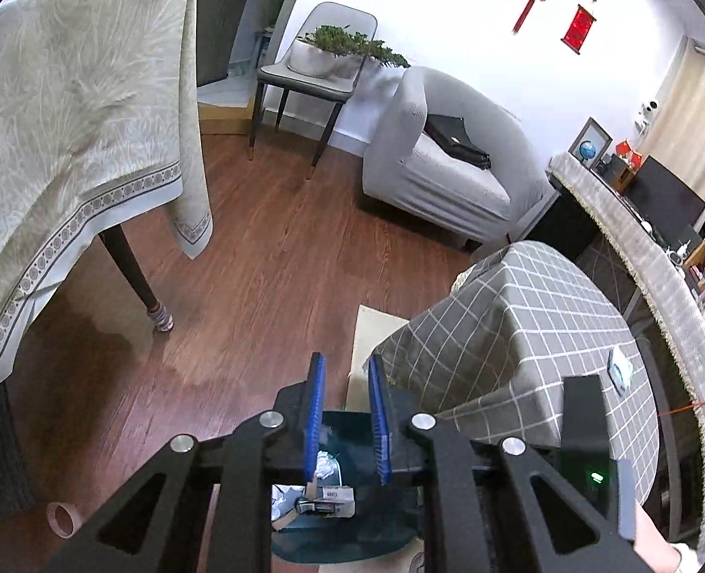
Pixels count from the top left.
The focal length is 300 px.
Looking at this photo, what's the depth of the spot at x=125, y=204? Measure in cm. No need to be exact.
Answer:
27 cm
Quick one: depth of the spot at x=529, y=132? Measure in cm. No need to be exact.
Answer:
137 cm
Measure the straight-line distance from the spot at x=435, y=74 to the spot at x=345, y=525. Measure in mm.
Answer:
1739 mm
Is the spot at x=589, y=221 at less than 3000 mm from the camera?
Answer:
Yes
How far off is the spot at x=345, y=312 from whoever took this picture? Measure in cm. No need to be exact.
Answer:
90 cm
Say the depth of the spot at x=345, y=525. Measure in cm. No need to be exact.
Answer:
49 cm
